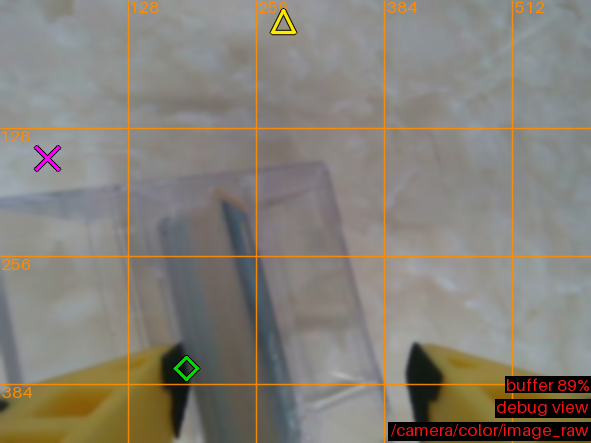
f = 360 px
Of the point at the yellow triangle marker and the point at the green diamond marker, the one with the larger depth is the point at the yellow triangle marker.
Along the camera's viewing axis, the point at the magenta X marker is 0.145 m out.
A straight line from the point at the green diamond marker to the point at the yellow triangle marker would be 0.175 m long.
